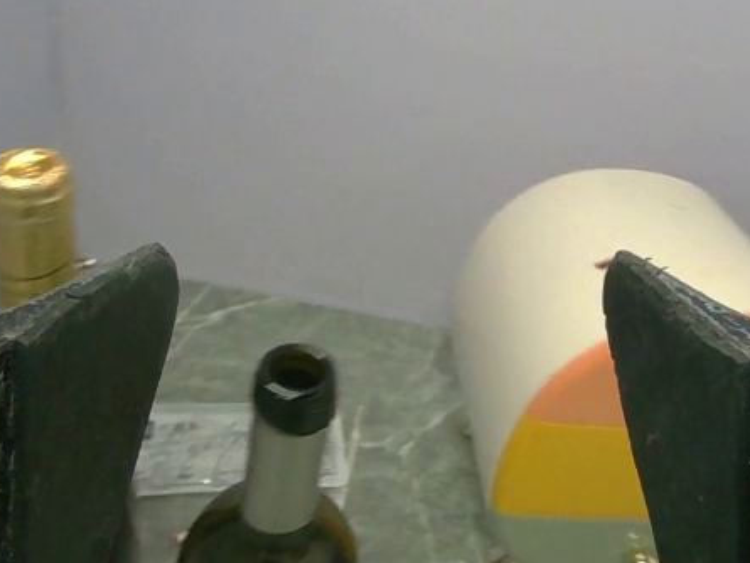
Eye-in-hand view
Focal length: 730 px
1. Compute the distance along the gripper's forward axis from the finger tips to the bottle at (29, 172).
(A) 0.079 m
(B) 0.041 m
(C) 0.022 m
(D) 0.011 m
A
2. In this wrist-cam shot, is the bottle at (29, 172) right of the fingers?
(A) Yes
(B) No
B
